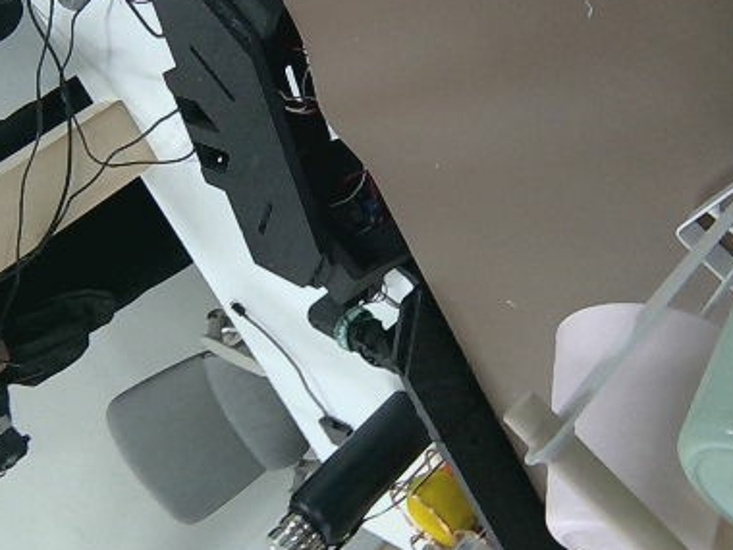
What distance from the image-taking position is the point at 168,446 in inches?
81.70

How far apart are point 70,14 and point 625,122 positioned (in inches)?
30.71

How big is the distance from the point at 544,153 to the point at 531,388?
0.218 metres

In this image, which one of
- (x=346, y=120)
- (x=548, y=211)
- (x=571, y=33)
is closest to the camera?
(x=571, y=33)

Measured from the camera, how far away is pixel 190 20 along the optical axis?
1.967 feet

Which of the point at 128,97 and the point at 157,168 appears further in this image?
the point at 157,168

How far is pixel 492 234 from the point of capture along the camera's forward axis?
549 mm

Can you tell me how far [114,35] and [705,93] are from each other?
737 millimetres

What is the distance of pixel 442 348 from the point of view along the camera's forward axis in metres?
0.667

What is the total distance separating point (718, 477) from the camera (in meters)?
0.258

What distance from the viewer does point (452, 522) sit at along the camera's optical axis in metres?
0.904

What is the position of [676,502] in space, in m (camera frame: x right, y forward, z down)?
(0.106, 0.319, 0.078)

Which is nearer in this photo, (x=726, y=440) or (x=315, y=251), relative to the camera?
(x=726, y=440)

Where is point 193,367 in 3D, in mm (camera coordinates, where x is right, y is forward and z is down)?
(-403, 2094, 216)

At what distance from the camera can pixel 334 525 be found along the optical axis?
38.48 inches

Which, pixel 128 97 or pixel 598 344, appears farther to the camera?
pixel 128 97

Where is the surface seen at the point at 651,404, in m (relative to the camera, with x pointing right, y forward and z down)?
(0.102, 0.330, 0.046)

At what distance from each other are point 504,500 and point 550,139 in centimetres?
35.9

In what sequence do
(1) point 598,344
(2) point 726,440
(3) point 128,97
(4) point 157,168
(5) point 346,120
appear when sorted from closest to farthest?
(2) point 726,440, (1) point 598,344, (5) point 346,120, (3) point 128,97, (4) point 157,168

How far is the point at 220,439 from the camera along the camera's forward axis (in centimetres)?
216.4

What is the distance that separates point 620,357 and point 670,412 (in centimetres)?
3.3

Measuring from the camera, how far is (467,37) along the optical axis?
45.4 centimetres

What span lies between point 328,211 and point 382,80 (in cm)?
14.8
